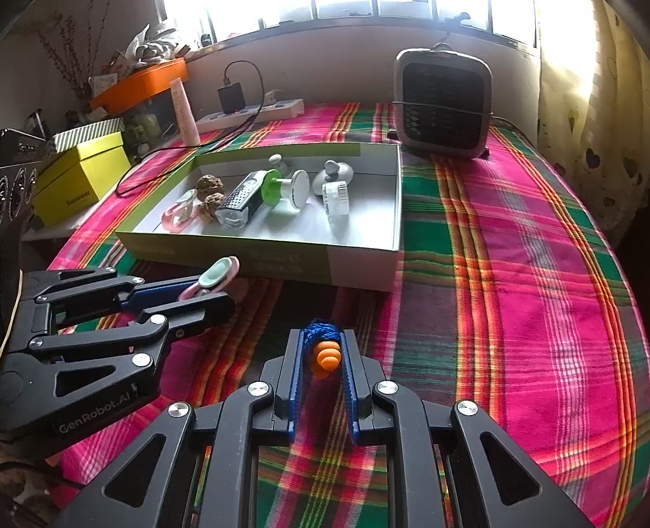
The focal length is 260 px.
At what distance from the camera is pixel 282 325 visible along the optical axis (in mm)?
150

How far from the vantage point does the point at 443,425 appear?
2.44 inches

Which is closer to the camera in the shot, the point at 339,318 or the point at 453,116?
the point at 339,318

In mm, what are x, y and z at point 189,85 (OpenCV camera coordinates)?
(-374, -506, 538)

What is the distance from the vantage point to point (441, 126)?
251 millimetres

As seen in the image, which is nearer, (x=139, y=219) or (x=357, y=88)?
(x=139, y=219)

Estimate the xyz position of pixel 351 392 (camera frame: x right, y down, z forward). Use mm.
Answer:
(9, 41, 76)

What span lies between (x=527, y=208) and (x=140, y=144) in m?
0.780

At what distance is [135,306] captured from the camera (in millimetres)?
113

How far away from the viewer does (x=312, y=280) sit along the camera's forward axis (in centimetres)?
16.3

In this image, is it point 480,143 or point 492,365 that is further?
point 480,143

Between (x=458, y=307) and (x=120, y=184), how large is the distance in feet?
1.834

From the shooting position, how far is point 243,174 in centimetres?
28.4

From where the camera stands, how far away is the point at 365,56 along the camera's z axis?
1.488 ft

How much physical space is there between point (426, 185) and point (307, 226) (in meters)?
0.127

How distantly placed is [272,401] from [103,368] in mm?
64

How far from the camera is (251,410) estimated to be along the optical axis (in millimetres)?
67

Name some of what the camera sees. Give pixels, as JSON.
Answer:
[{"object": "blue cord", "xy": [322, 331]}]
